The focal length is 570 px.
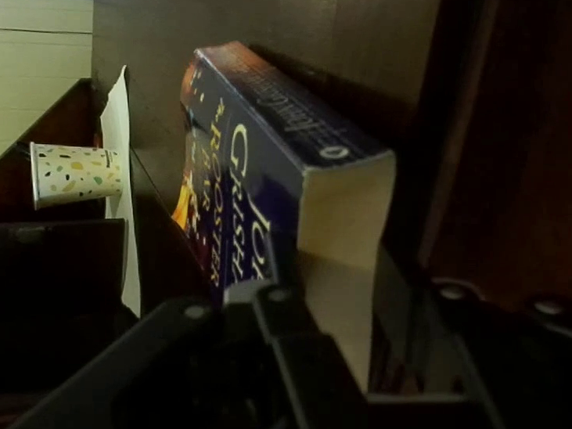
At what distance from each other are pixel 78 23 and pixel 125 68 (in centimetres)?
85.5

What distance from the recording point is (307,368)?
96 mm

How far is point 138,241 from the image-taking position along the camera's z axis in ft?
2.161

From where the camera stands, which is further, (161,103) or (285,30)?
(161,103)

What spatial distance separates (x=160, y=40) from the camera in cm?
50.9

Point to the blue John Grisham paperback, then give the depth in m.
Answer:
(273,175), 0.177 m

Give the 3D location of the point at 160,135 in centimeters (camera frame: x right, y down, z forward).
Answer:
(-11.6, -7.3, 52.0)

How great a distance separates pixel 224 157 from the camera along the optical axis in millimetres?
231

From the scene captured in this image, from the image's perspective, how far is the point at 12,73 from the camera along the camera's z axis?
1378 mm

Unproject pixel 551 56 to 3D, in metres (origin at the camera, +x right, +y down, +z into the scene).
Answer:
(0.088, -0.053, 0.199)

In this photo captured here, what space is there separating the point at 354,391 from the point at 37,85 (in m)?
1.519

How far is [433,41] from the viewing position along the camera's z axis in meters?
0.185

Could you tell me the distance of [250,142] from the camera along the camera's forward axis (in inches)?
7.82

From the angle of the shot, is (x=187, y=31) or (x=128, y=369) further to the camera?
(x=187, y=31)

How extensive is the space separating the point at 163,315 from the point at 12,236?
613 mm

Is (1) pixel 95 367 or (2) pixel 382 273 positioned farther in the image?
(2) pixel 382 273

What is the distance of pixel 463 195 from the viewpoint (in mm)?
205

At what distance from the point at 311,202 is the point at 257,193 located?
38 mm
